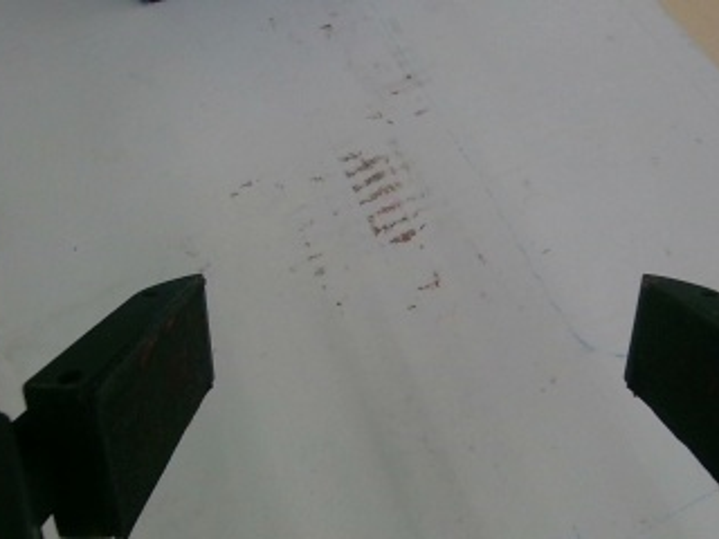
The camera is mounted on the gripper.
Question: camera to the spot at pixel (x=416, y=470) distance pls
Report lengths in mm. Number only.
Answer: 246

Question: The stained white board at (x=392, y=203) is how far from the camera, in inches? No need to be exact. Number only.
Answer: 12

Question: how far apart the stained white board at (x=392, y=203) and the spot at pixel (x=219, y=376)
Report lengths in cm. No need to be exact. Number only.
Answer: 14

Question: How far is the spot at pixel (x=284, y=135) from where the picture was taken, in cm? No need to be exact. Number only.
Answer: 32

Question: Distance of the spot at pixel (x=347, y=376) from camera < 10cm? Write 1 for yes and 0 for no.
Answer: 0

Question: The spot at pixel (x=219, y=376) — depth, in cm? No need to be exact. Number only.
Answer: 27

